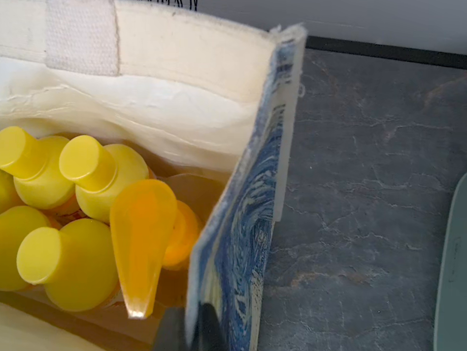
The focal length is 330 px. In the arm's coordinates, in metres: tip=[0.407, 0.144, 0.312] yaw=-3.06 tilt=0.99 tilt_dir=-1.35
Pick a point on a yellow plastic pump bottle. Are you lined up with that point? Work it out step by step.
Yellow plastic pump bottle: at (103, 169)
Spot straight below the gripper: (245, 328)
Gap right in the picture: about -0.064 m
Gap up in the picture: about 0.075 m
Picture right, in the arm's axes = (cos(yaw), sin(yaw)) = (cos(-3.06), sin(-3.06)) = (-0.997, -0.082)
Picture up, in the arm's axes = (-sin(yaw), cos(yaw)) = (0.082, -0.997)
Move = gap right * picture right + gap up * picture up = -0.064 * (-0.997, -0.082) + 0.075 * (0.082, -0.997) = (0.070, -0.070) m
Goal = tip + move = (0.407, 0.144) + (0.070, -0.070) = (0.477, 0.074) m
Distance to move = sqrt(0.070^2 + (-0.070)^2) = 0.099 m
Lined up (within 0.02 m)? 0.099 >= 0.02, so no
